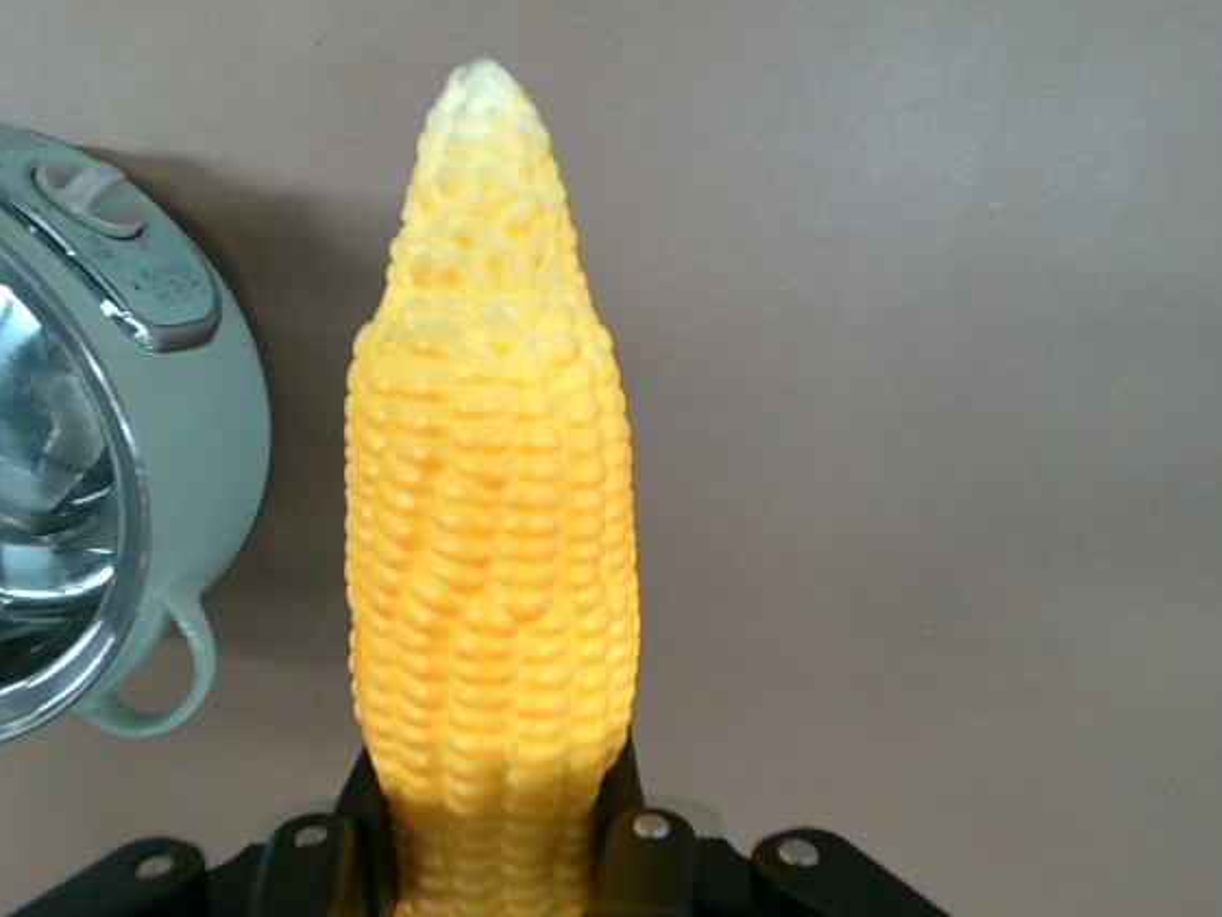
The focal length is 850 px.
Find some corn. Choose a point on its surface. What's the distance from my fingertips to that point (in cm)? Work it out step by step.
Where the fingertips would meet: pixel (503, 756), depth ≈ 16.4 cm
Corn: pixel (489, 434), depth ≈ 10.1 cm
Ahead = object depth − fingertip depth = 10.1 − 16.4 = -6.3 cm
Right of the fingertips ≈ 0.3 cm
Down from the fingertips ≈ -6.2 cm
Straight-line distance = √(ahead² + right² + down²) = √((-6.3)² + 0.3² + (-6.2)²) = 8.8 cm
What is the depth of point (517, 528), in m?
0.104
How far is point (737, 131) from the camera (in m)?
0.374
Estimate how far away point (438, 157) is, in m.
0.107
